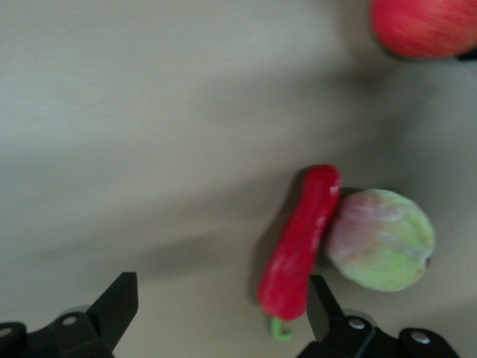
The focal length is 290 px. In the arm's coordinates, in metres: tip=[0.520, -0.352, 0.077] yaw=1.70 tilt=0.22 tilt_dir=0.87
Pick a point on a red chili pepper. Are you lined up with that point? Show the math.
Red chili pepper: pixel (284, 285)
Spot straight below the gripper: (213, 233)
Gap right in the picture ≈ 0.054 m
Gap up in the picture ≈ -0.038 m
Picture right, in the arm's axes = (cos(yaw), sin(yaw)) = (cos(1.70), sin(1.70)) = (-0.129, 0.992)
Picture up, in the arm's axes = (-sin(yaw), cos(yaw)) = (-0.992, -0.129)
Move = gap right × picture right + gap up × picture up = 0.054 × (-0.129, 0.992) + (-0.038) × (-0.992, -0.129) = (0.031, 0.058) m
Target = tip + move = (0.520, -0.352) + (0.031, 0.058) = (0.551, -0.294) m
Distance to move = √(0.031² + 0.058²) = 0.066 m
Lined up (within 0.02 m)? 0.066 ≥ 0.02, so no
